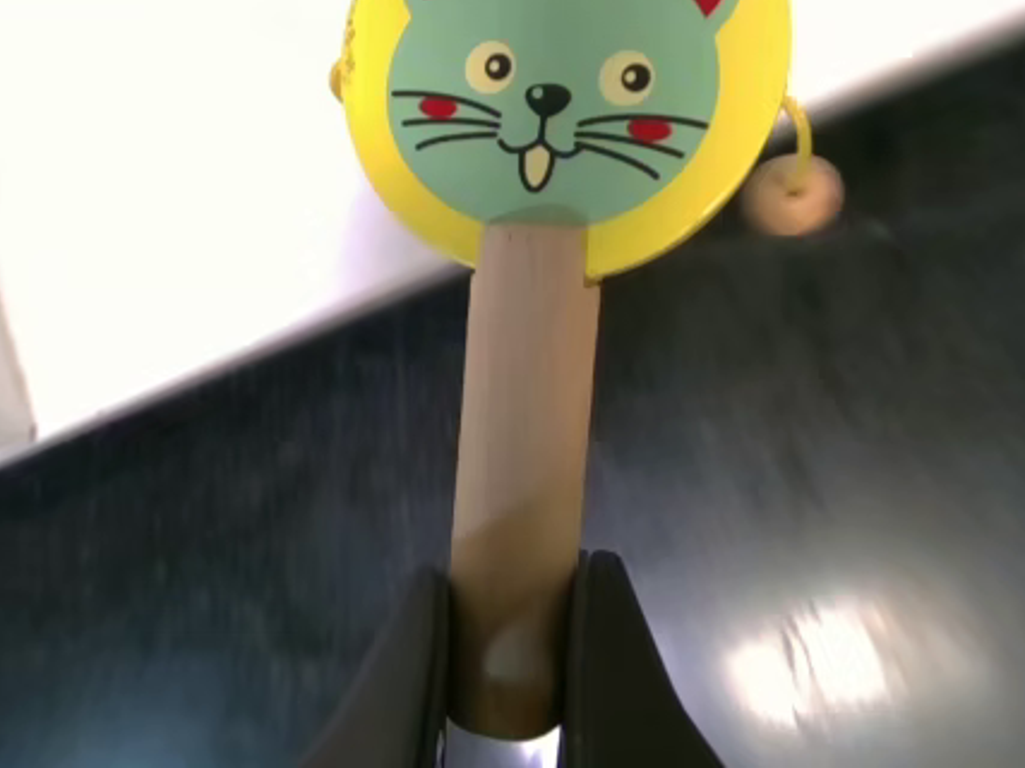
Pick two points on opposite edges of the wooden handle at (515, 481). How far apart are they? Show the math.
Physical size ≈ 1.4 cm
Edge pixels: (456, 477), (581, 486)
Size in the image = √((581 − 456)² + (486 − 477)²) = 125 px
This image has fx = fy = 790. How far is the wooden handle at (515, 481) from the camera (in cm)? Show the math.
Depth = focal length × physical size ÷ size in the image = 790 × 1.4 ÷ 125 = 8.8 cm
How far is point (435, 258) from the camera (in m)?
0.17
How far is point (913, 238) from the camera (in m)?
0.23
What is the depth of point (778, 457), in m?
0.24
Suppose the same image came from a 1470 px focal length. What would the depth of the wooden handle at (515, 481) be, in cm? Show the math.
Depth = focal length × physical size ÷ size in the image = 1470 × 1.4 ÷ 125 = 16.5 cm
